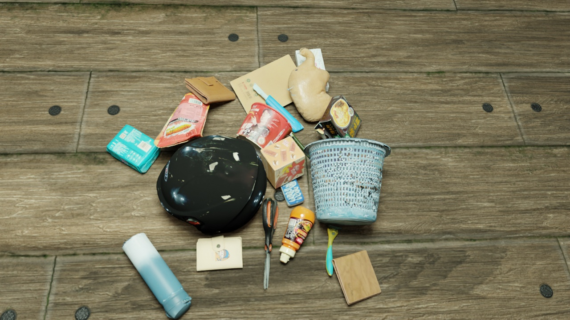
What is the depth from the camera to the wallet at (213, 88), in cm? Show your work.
Opposite edges: (184, 79), (235, 98)
Physical span across the line of sight ≈ 16.0 cm
Span in pixels = √((235 - 184)² + (98 - 79)²) = 54 px
Focal length ≈ 410 px
Depth = focal length × physical span / span in pixels = 410 × 16.0 / 54 = 121.5 cm
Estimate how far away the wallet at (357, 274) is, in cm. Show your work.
Opposite edges: (348, 254), (365, 299)
Physical span across the line of sight ≈ 12.0 cm
Span in pixels = √((365 - 348)² + (299 - 254)²) = 48 px
Depth = focal length × physical span / span in pixels = 410 × 12.0 / 48 = 102.5 cm
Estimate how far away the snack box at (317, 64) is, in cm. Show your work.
Opposite edges: (316, 48), (326, 91)
Physical span across the line of sight ≈ 14.4 cm
Span in pixels = √((326 - 316)² + (91 - 48)²) = 44 px
Depth = focal length × physical span / span in pixels = 410 × 14.4 / 44 = 134.2 cm
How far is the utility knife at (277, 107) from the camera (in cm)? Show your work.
Opposite edges: (254, 83), (300, 131)
Physical span across the line of sight ≈ 19.7 cm
Span in pixels = √((300 - 254)² + (131 - 83)²) = 66 px
Depth = focal length × physical span / span in pixels = 410 × 19.7 / 66 = 122.4 cm
